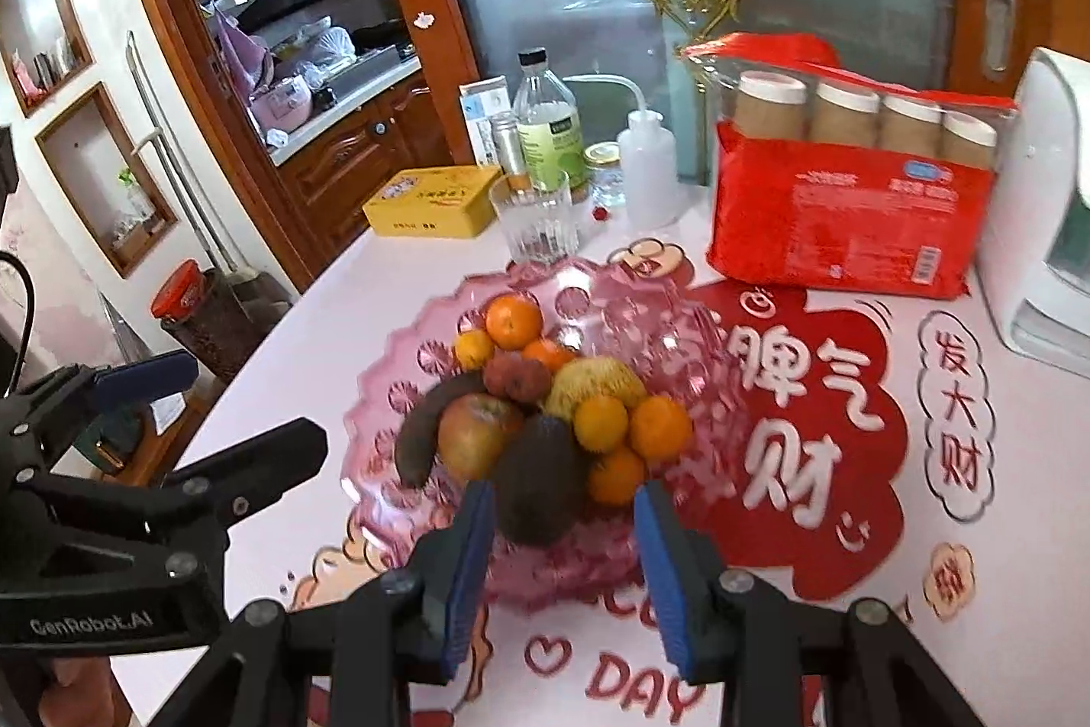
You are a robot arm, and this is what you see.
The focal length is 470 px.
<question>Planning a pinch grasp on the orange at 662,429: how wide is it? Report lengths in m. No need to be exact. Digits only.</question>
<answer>0.04</answer>
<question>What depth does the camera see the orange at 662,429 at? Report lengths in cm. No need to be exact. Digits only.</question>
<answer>28</answer>
